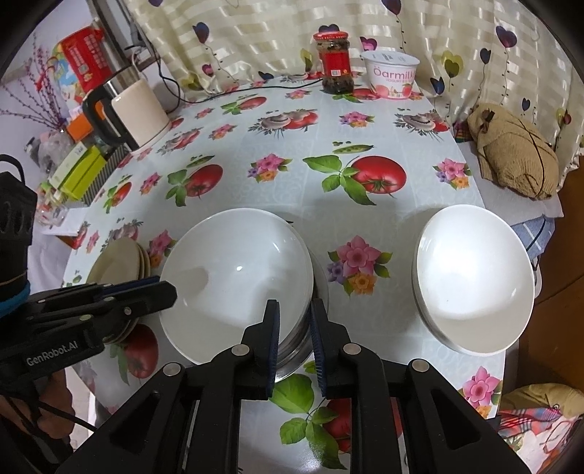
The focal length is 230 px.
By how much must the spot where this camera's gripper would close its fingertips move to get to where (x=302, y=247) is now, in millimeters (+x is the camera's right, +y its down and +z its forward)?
(6, -37, 5)

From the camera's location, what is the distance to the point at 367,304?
0.176 meters

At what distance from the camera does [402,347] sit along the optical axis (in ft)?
0.497

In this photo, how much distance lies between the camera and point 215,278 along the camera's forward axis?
0.169 m

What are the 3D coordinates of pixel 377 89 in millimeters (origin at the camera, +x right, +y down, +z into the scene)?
(164, -304, 328)

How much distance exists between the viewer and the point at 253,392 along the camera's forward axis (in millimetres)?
64

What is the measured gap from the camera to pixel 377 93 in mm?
336

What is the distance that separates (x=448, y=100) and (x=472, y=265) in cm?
49.2

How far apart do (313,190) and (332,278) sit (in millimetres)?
106

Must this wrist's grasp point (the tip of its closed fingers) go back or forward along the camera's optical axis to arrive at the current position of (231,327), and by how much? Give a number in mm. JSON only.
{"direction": "forward", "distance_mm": 29}

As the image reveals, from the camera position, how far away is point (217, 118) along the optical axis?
0.417 metres

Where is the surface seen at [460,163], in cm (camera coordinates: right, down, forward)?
(22.0, -11.1, 21.7)

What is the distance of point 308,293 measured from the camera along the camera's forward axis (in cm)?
12.1

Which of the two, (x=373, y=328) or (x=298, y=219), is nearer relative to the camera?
(x=373, y=328)

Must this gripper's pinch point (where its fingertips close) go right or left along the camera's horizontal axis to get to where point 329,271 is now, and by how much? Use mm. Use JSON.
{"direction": "right", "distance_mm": 33}

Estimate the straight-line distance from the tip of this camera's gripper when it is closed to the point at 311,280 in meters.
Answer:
0.022

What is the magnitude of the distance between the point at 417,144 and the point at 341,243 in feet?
0.637

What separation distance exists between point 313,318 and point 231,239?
94 millimetres

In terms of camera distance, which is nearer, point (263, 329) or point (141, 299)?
point (263, 329)

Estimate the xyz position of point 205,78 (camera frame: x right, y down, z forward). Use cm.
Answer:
(-24.9, -49.0, 47.8)

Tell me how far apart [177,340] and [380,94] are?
480mm

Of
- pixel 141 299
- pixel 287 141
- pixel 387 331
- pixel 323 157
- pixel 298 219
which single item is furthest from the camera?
pixel 287 141

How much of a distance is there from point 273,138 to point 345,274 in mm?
243

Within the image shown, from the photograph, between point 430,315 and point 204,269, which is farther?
point 204,269

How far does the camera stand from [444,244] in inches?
5.62

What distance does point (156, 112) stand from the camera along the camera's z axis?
1.368 ft

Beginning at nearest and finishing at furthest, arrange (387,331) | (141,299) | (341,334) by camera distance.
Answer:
(341,334) < (141,299) < (387,331)
